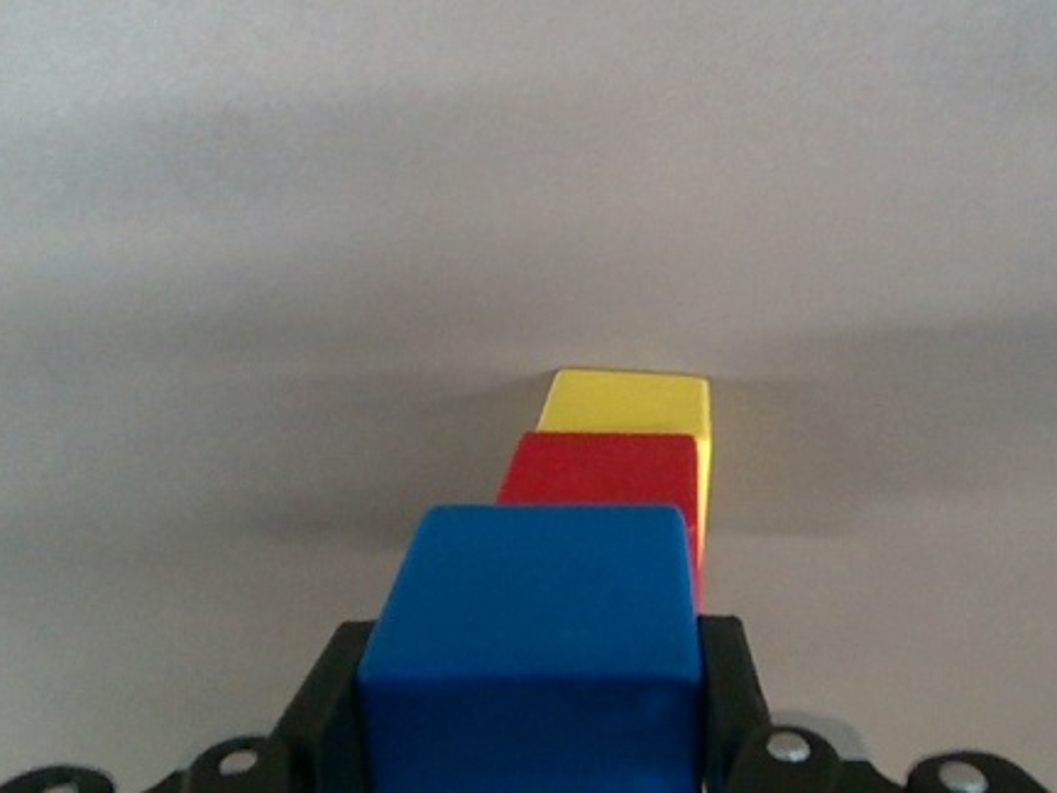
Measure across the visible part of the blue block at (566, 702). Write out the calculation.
Real size ~ 4.7 cm
Edge pixels: (360, 702), (698, 702)
Size in the image = 698 - 360 = 338 px
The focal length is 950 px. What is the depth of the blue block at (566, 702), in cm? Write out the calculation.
Distance = focal length * real size / size in the image = 950 * 4.7 / 338 = 13.2 cm
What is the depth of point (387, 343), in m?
0.313
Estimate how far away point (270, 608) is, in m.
0.350
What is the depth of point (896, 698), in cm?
33.9
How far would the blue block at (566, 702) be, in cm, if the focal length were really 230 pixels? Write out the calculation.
Distance = focal length * real size / size in the image = 230 * 4.7 / 338 = 3.2 cm
